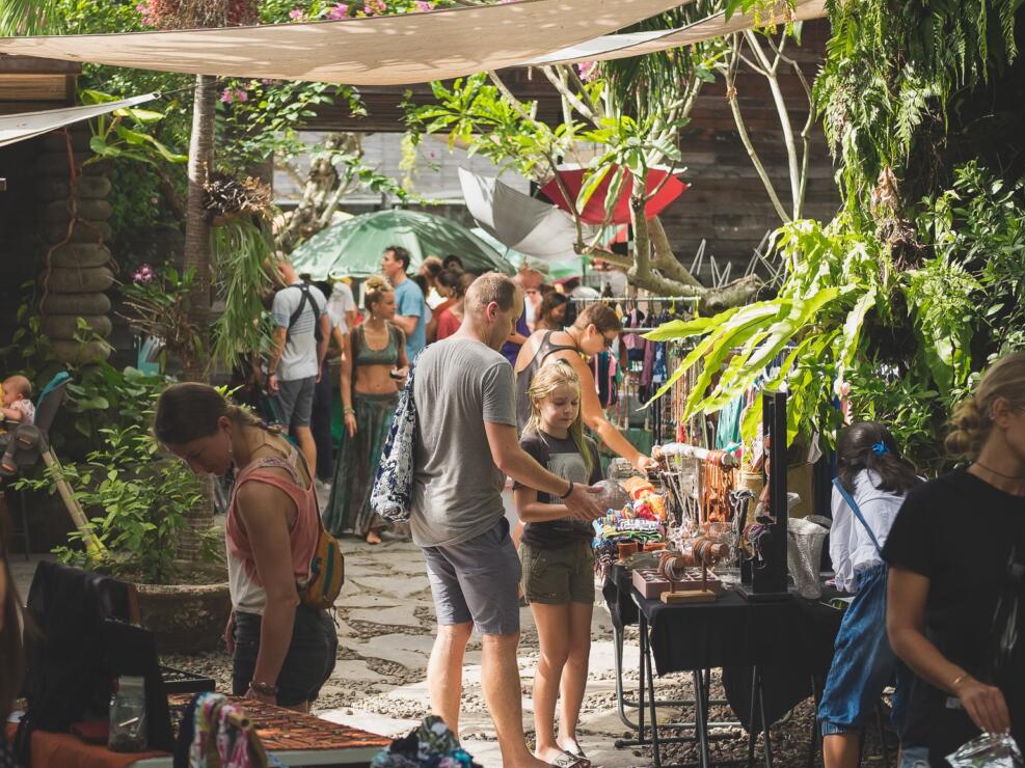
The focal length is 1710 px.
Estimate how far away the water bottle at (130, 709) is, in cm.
423.4
